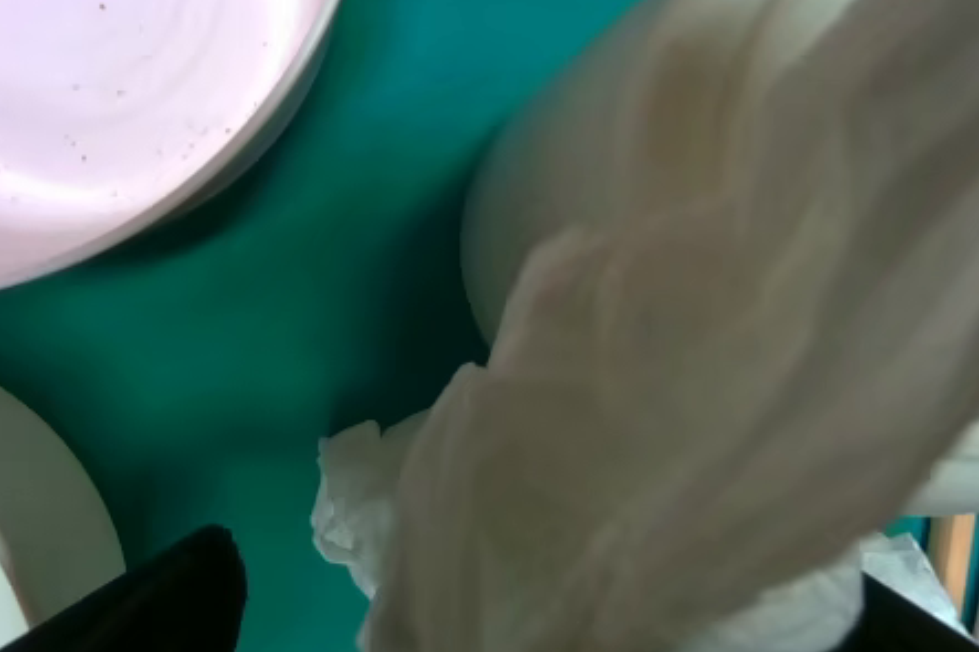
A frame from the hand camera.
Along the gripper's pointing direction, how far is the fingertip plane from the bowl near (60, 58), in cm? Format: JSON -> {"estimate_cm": 6.3}
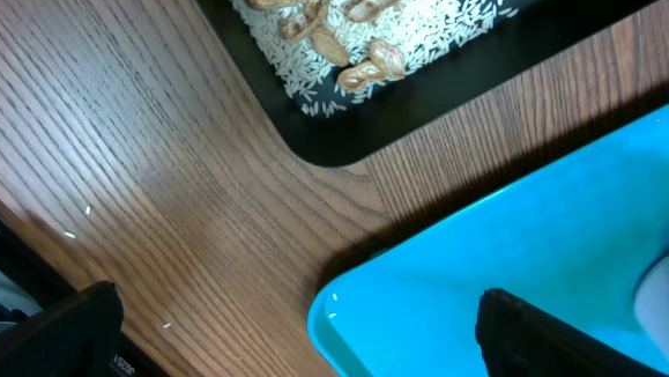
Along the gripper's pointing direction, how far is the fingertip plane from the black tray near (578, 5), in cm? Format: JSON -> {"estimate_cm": 11.5}
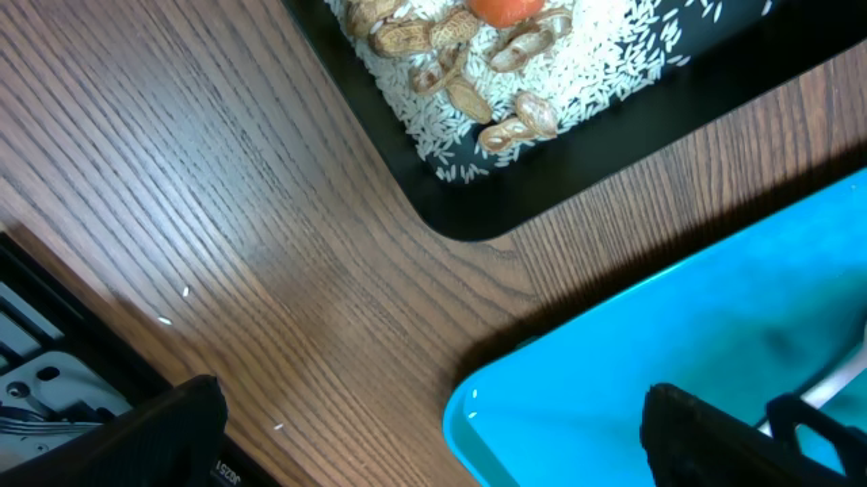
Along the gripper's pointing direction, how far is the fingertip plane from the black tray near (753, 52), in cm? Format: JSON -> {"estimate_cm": 11.7}
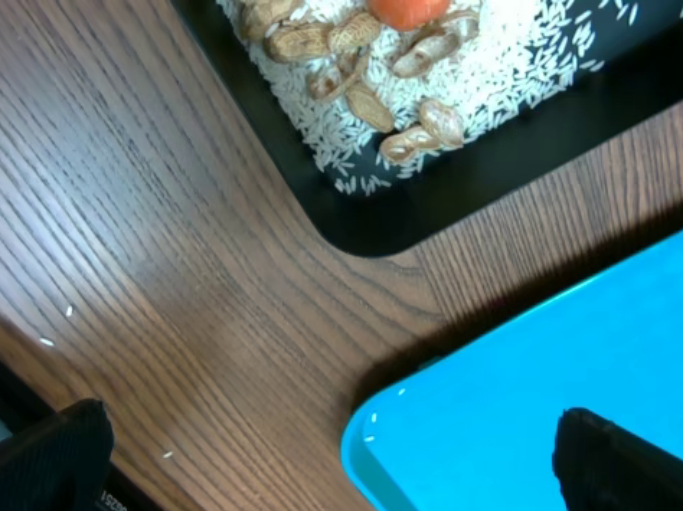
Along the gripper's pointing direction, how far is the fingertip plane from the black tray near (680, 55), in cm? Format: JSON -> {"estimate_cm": 11.6}
